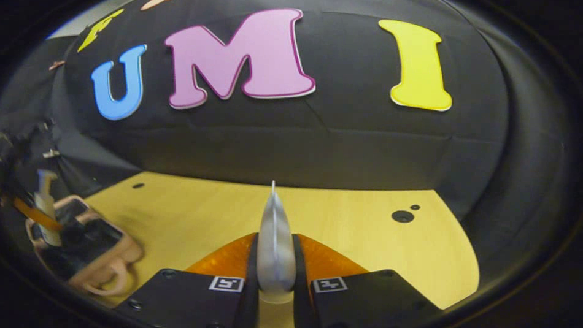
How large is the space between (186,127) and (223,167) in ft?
0.60

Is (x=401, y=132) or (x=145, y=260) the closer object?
(x=145, y=260)

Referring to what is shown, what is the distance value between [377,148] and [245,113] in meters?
0.34

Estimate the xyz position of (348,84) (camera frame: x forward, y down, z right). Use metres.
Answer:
(0.356, -0.199, 0.129)

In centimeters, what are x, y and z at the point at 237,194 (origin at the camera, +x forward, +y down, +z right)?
(51.6, 9.8, -15.4)

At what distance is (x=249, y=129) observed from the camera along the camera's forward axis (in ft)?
1.48

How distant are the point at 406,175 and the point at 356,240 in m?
0.28

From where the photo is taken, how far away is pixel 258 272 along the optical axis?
8.3 cm

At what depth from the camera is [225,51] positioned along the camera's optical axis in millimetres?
332

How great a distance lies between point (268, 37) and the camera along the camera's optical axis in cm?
30.9

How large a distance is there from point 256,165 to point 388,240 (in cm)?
40.2

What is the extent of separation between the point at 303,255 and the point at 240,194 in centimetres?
44.0

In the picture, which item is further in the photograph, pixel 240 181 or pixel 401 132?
pixel 240 181

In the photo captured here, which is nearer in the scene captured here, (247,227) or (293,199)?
(247,227)

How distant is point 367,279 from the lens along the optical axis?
0.217 feet

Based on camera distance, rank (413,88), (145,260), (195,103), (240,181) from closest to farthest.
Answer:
1. (145,260)
2. (413,88)
3. (195,103)
4. (240,181)

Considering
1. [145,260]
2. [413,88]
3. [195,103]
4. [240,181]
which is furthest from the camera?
[240,181]

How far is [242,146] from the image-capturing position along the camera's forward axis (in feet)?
1.58

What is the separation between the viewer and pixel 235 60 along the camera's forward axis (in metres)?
0.34

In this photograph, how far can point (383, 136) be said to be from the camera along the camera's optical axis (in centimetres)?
40.9

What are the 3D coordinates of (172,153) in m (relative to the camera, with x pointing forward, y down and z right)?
(0.531, -0.045, -0.400)

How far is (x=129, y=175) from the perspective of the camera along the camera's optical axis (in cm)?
56.3

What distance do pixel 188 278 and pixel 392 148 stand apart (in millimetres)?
488
